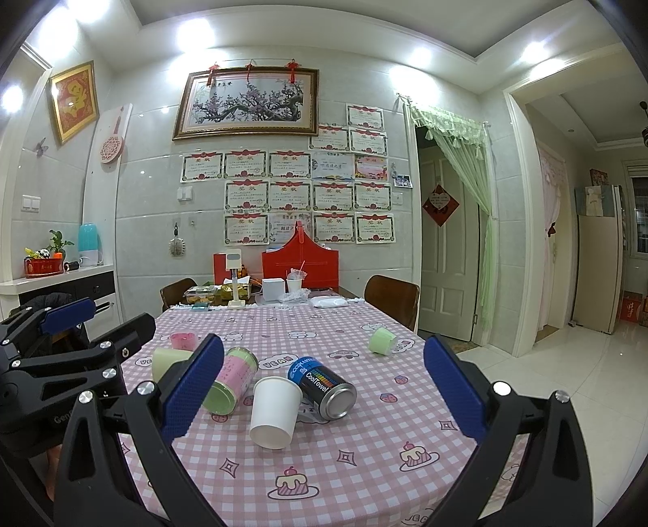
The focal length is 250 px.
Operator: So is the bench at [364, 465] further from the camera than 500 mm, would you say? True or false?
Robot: False.
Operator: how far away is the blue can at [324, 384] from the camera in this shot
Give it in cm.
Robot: 32.3
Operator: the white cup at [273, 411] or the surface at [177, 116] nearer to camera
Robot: white cup at [273, 411]
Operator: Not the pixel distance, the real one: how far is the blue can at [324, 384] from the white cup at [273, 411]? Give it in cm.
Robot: 8.3
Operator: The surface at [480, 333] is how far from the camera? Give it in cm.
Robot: 199.6
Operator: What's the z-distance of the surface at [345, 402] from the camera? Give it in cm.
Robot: 31.9
